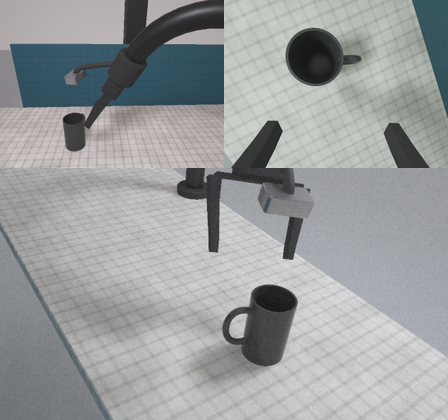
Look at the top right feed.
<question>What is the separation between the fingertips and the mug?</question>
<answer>About 15.1 cm</answer>
